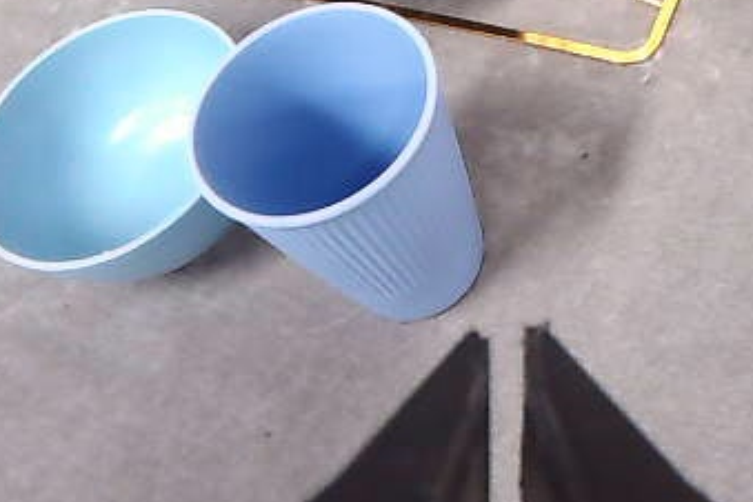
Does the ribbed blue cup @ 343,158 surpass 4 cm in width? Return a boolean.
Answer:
true
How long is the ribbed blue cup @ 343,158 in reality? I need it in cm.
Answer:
10.9 cm
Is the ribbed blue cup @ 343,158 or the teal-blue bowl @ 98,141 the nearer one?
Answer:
the ribbed blue cup
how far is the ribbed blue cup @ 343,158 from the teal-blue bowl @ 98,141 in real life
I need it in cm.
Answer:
14.0 cm
